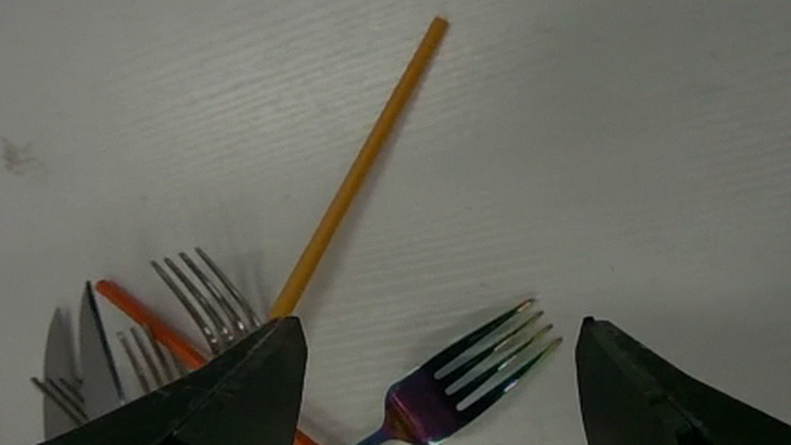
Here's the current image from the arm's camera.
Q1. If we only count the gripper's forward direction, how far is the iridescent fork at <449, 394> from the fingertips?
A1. 2.9 cm

